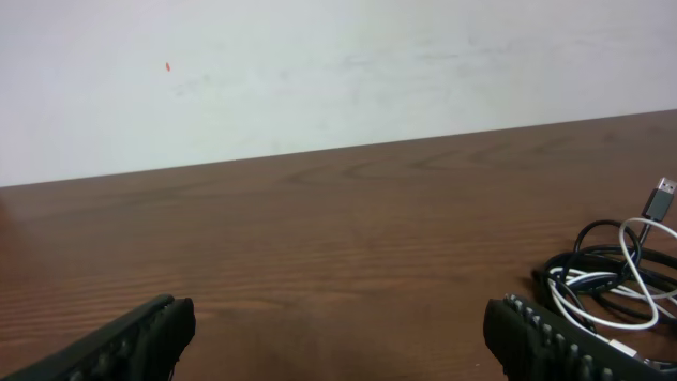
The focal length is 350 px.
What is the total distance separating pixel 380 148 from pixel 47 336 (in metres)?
0.496

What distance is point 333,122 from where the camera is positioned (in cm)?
60.5

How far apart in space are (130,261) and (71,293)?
60 mm

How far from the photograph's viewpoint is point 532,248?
0.360m

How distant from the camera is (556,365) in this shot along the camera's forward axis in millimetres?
71

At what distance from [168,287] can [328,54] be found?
402mm

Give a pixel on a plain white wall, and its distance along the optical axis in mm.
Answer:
(318, 74), 563 mm

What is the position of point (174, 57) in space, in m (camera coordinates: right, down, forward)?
(-0.249, -0.203, 0.528)

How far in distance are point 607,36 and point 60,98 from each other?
90.1 cm

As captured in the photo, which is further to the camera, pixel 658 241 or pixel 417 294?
pixel 658 241

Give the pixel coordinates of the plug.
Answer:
(662, 197)

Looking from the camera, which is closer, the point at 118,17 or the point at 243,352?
the point at 243,352

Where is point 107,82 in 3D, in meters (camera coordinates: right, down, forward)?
(-0.356, -0.166, 0.536)

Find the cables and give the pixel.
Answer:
[612, 282]

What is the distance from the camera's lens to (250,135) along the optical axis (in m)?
0.599

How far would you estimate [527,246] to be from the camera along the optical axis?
1.188ft

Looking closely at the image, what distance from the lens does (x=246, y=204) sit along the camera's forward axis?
481 millimetres

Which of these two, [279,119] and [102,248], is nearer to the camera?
[102,248]

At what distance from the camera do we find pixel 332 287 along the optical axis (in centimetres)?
33.6

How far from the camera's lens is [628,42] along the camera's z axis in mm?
593
